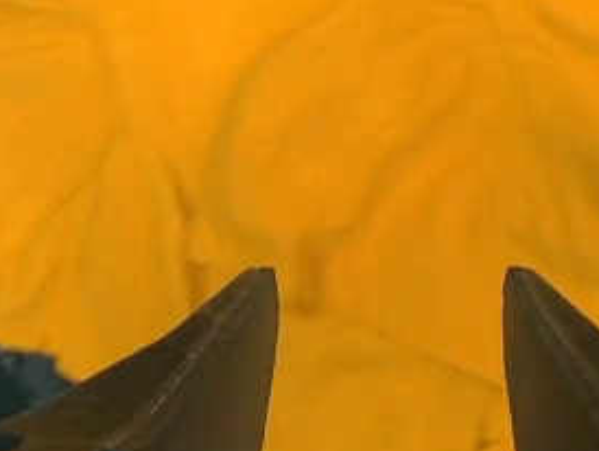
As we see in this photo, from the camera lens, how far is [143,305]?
1.241 ft

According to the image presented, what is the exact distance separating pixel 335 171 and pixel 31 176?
5.62 inches

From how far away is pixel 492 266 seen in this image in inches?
12.34

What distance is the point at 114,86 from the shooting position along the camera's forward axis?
1.206 ft

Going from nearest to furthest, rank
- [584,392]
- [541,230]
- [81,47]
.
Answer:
1. [584,392]
2. [541,230]
3. [81,47]

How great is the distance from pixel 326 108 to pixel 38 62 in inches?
5.32

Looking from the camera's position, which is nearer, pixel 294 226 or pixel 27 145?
pixel 294 226

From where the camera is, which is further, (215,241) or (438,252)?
(215,241)

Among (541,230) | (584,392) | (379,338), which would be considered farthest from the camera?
(379,338)

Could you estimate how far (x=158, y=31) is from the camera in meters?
0.356

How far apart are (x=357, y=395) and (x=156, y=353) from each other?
0.813 feet

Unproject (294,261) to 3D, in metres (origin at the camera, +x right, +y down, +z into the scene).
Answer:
(-0.002, 0.014, 0.347)

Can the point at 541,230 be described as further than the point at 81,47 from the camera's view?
No

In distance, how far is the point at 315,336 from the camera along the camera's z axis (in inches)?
13.69

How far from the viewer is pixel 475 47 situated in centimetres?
30.8

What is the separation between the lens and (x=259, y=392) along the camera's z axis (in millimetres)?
130

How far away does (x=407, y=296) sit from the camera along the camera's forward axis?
330 millimetres

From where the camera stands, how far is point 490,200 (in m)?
0.310

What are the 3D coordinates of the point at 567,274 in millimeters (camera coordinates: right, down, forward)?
(97, 18, 305)

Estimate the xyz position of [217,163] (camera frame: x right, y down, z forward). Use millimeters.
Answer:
(-33, -26, 354)

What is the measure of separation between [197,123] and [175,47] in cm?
3.2

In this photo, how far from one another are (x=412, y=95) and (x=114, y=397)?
9.63 inches

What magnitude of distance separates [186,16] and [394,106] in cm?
9.4
